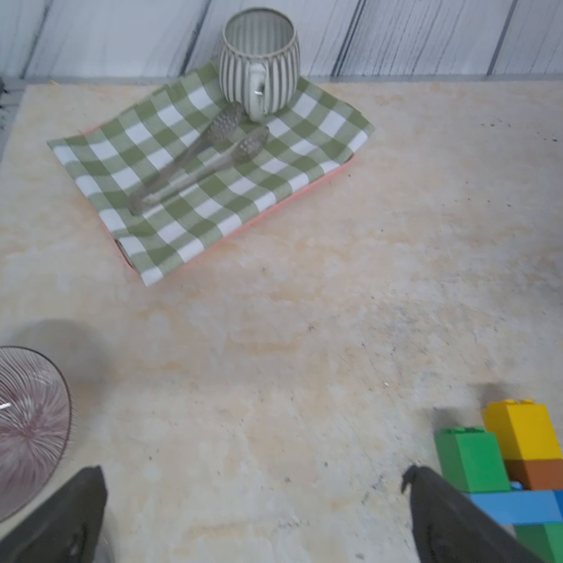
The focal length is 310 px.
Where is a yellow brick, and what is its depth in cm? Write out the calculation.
Location: (521, 427)
Edges: (520, 401), (523, 459)
Apparent span = sqrt((523 - 520)^2 + (459 - 401)^2) = 58 px
True span ≈ 4.4 cm
Distance from the camera = focal length * true span / apparent span = 310 * 4.4 / 58 = 23.5 cm
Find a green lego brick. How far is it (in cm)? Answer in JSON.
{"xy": [467, 448], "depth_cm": 24.8}
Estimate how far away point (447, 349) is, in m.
0.298
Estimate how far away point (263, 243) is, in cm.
28.8
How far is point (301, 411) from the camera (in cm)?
27.0
